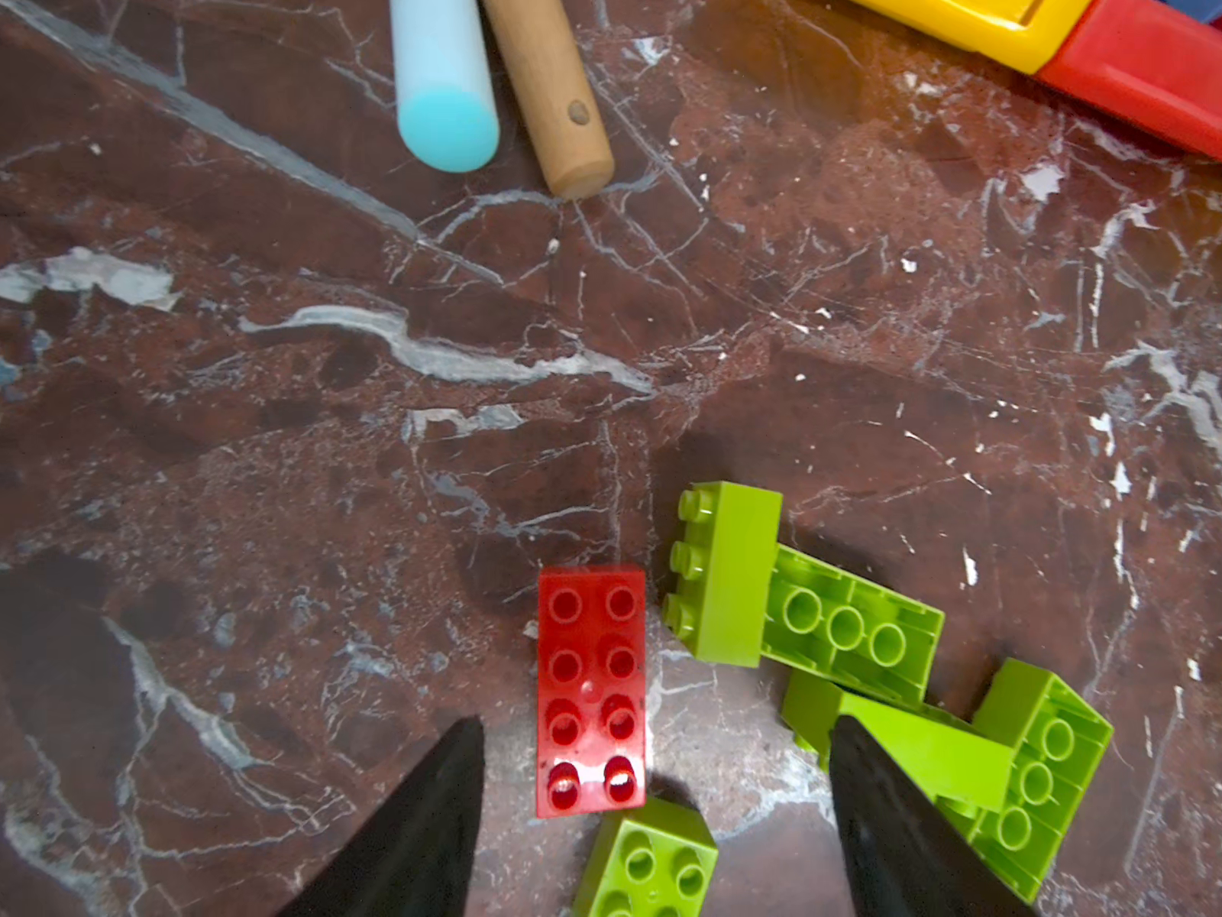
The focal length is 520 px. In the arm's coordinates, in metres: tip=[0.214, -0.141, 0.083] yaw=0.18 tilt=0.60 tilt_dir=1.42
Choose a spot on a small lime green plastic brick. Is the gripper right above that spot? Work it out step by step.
Small lime green plastic brick: at (650, 867)
Spot straight below the gripper: (607, 663)
Gap right in the image ≈ 0.012 m
Gap up in the image ≈ -0.055 m
Image right, in the arm's axes = (cos(yaw), sin(yaw)) = (cos(0.18), sin(0.18)) = (0.984, 0.179)
Image up, in the arm's axes = (-sin(yaw), cos(yaw)) = (-0.179, 0.984)
Move = gap right · image right + gap up · image up = 0.012 · (0.984, 0.179) + (-0.055) · (-0.179, 0.984) = (0.022, -0.052) m
Target = tip + move = (0.214, -0.141) + (0.022, -0.052) = (0.236, -0.193) m
Distance to move = √(0.022² + (-0.052)²) = 0.056 m
Lined up (within 0.02 m)? 0.056 ≥ 0.02, so no
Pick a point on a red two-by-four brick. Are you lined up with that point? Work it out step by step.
Red two-by-four brick: at (593, 600)
Spot straight below the gripper: (607, 663)
Gap right in the image ≈ -0.004 m
Gap up in the image ≈ 0.016 m
Image right, in the arm's axes = (cos(yaw), sin(yaw)) = (cos(0.18), sin(0.18)) = (0.984, 0.179)
Image up, in the arm's axes = (-sin(yaw), cos(yaw)) = (-0.179, 0.984)
Move = gap right · image right + gap up · image up = -0.004 · (0.984, 0.179) + 0.016 · (-0.179, 0.984) = (-0.007, 0.015) m
Target = tip + move = (0.214, -0.141) + (-0.007, 0.015) = (0.207, -0.126) m
Distance to move = √((-0.007)² + 0.015²) = 0.017 m
Lined up (within 0.02 m)? 0.017 < 0.02, so yes
